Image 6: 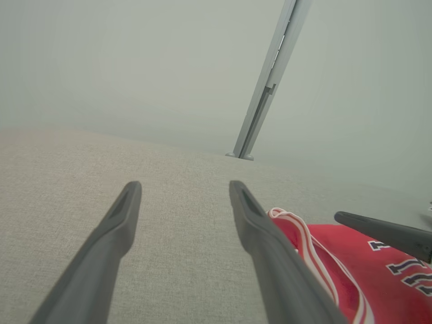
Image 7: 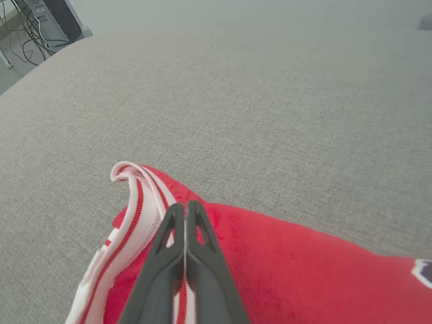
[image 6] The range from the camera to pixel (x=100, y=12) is 519 mm.
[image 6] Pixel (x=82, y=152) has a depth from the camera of 359 mm.
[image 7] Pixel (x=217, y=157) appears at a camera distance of 201 mm.
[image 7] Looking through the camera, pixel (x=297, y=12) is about 562 mm away.
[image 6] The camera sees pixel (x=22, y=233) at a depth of 201 mm.
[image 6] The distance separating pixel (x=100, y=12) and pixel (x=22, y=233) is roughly 569 mm.
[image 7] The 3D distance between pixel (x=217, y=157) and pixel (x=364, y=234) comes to 100 mm.
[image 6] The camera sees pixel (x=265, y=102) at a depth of 732 mm.
